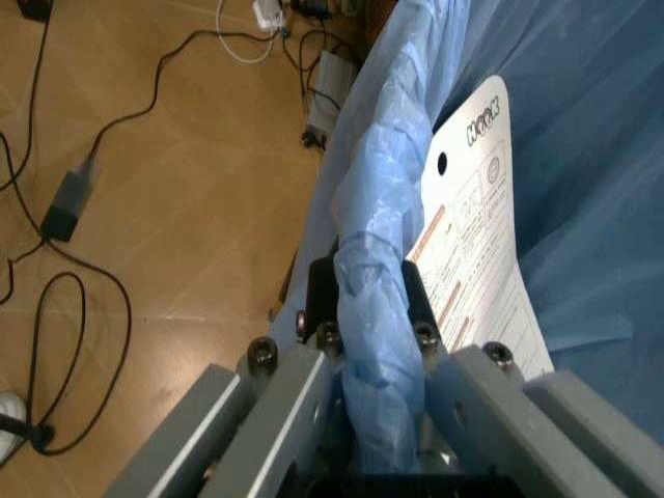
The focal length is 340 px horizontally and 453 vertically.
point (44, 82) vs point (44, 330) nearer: point (44, 330)
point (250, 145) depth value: 0.999 m
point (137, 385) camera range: 0.740 m
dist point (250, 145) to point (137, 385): 0.561 m
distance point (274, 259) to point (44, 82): 0.709 m
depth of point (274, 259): 0.914 m
